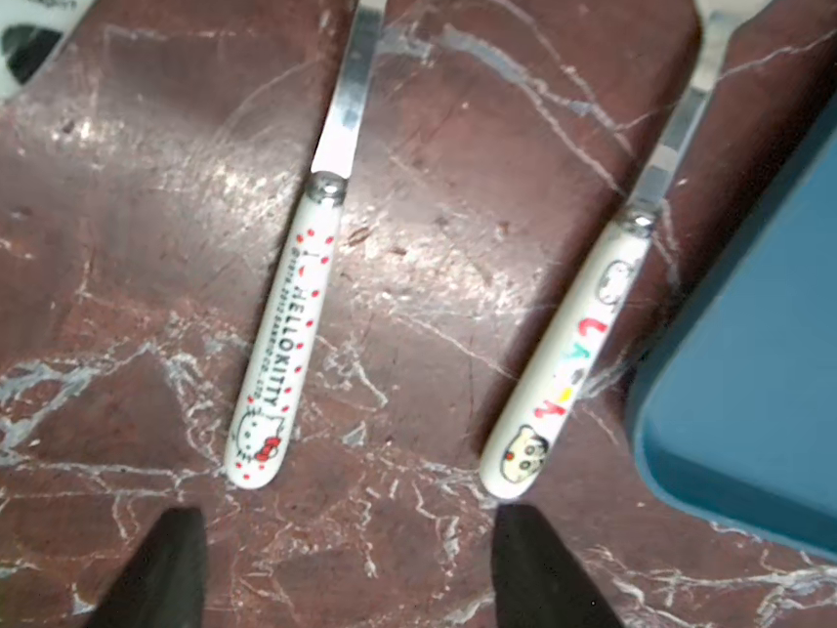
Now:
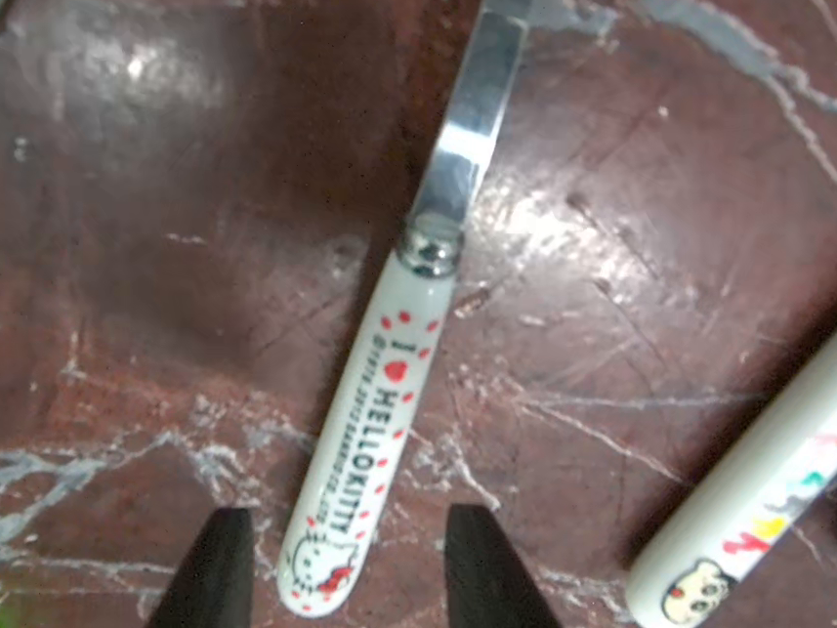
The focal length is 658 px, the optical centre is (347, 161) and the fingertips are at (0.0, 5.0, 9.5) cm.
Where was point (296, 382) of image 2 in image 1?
[241, 299]
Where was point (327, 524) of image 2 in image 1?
[261, 399]
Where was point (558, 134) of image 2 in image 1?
[404, 119]
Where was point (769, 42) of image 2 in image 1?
[520, 64]
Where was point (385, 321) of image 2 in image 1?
[299, 238]
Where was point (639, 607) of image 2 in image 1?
[488, 478]
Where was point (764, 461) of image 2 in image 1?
[555, 348]
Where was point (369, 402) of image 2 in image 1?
[290, 297]
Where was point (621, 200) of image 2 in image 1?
[446, 163]
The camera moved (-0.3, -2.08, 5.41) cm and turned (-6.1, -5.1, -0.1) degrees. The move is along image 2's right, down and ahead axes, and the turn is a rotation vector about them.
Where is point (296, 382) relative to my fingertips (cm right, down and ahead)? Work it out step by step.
Match in image 1: (241, 299)
Lens distortion: small
Corrected for the turn = (241, 299) rotated by (6.1, 5.1, 0.1) degrees = (302, 226)
Parallax in y = 226 - 382 = -156 px
Pixels from centre = 226 - 161 = 65 px
Depth = (focal length · move down - pixels from centre · move ahead) / parallax = (658 · (-2.08) - 65 · 5.41) / (-156) = (-1368.64 - 351.65) / (-156) = -1720.29 / (-156) = 11.0 cm
Right of the camera ≈ -0.9 cm
Down from the camera ≈ 3.5 cm
From the fingertips = (right, down, depth) - fingertips = (-0.9, 3.5, 11.0) - (0.0, 5.0, 9.5) = (-0.9, -1.5, 1.5) cm
Would the fingertips close on that exact spot? no
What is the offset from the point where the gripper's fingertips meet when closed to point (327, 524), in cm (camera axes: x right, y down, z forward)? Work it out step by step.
Match in image 1: (261, 399)
Lens distortion: small
Corrected for the turn = (261, 399) rotated by (6.1, 5.1, 0.1) degrees = (322, 321)
Parallax in y = 321 - 524 = -203 px
Pixels from centre = 321 - 161 = 160 px
Depth = (focal length · move down - pixels from centre · move ahead) / parallax = (658 · (-2.08) - 160 · 5.41) / (-203) = (-1368.64 - 865.6) / (-203) = -2234.24 / (-203) = 11.0 cm
Right of the camera ≈ -0.3 cm
Down from the camera ≈ 5.7 cm
From the fingertips = (right, down, depth) - fingertips = (-0.3, 5.7, 11.0) - (0.0, 5.0, 9.5) = (-0.3, 0.7, 1.5) cm
Would the fingertips close on that exact spot? maybe
